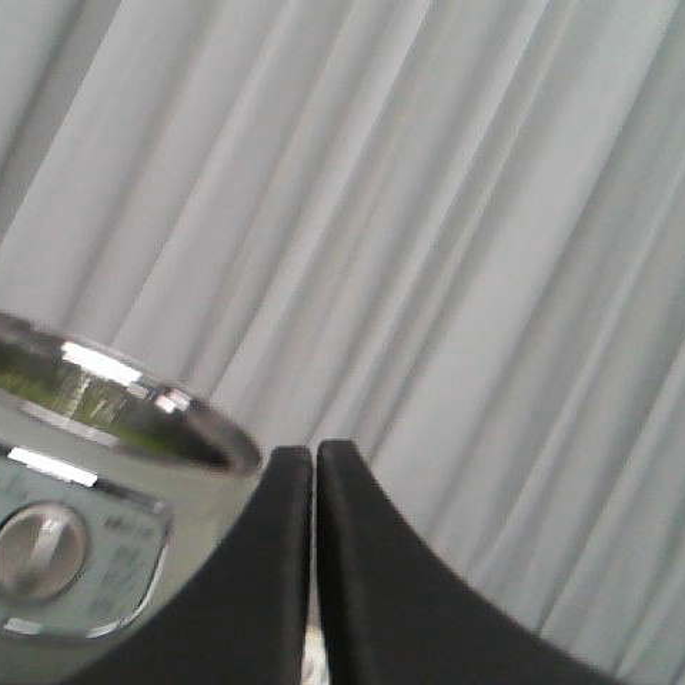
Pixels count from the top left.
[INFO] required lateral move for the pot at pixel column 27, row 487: Left
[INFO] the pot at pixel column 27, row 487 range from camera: 316 mm
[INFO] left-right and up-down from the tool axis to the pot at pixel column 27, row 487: Left: 122 mm, then down: 117 mm
